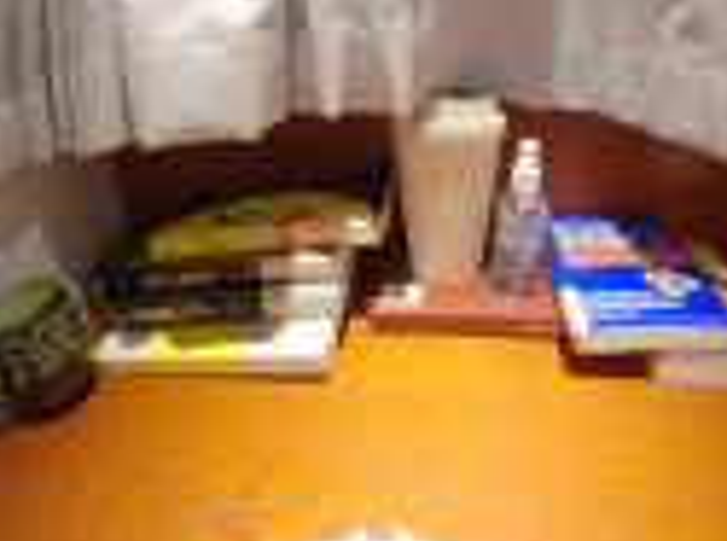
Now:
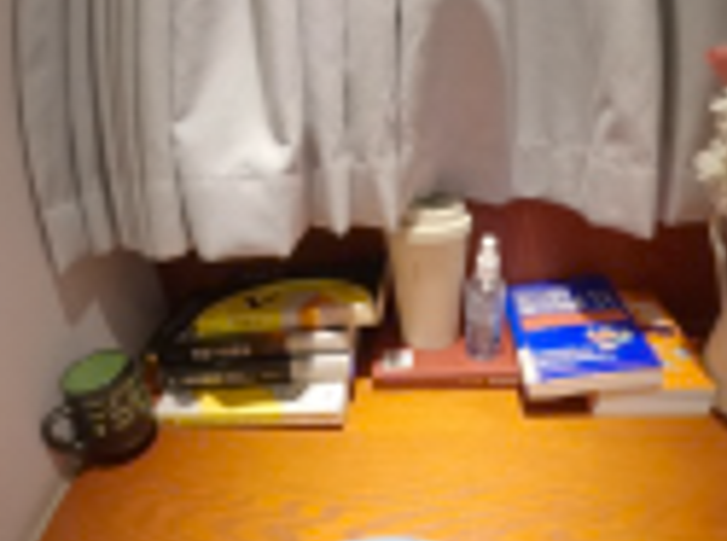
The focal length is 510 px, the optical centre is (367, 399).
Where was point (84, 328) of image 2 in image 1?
[17, 255]
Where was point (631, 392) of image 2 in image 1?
[699, 354]
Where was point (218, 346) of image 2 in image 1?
[174, 271]
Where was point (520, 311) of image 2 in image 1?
[560, 244]
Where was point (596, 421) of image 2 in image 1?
[655, 389]
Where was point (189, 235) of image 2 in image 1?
[129, 120]
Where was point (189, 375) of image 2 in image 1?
[136, 308]
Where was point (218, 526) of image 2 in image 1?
[152, 510]
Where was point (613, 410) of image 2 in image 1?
[676, 375]
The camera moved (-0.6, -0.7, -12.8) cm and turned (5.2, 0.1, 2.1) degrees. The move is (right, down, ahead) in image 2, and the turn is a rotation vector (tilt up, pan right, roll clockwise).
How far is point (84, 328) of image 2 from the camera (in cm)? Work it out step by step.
Same point in image 1: (17, 255)
Lens distortion: too large to triangulate
Depth: about 51.4 cm
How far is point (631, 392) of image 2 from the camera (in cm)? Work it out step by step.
Same point in image 1: (699, 354)
Lens distortion: too large to triangulate
Depth: about 46.9 cm
